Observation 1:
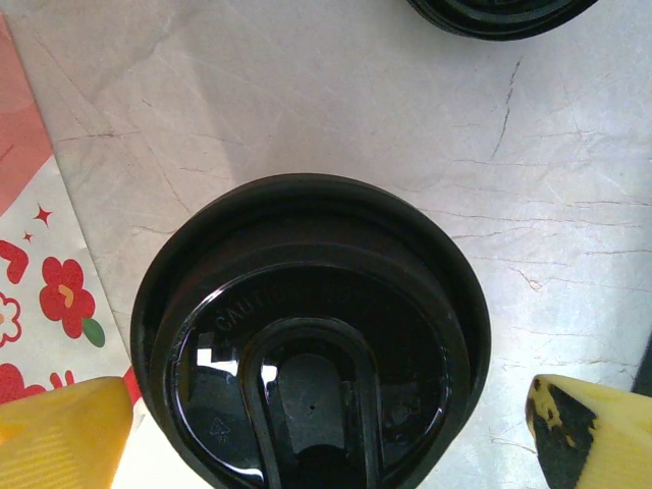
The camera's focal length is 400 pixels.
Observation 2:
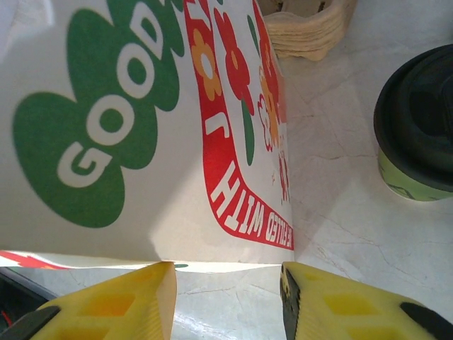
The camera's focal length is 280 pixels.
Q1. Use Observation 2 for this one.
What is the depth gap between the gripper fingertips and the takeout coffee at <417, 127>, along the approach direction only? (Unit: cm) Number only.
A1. 7.6

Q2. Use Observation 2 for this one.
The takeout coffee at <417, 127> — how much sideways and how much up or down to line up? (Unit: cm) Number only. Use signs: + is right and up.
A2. [+10.3, +2.8]

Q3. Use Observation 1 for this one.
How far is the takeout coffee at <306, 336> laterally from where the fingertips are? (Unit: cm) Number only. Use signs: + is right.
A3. -0.5

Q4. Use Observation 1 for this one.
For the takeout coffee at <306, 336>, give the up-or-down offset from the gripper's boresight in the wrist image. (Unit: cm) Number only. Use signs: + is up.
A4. +1.9

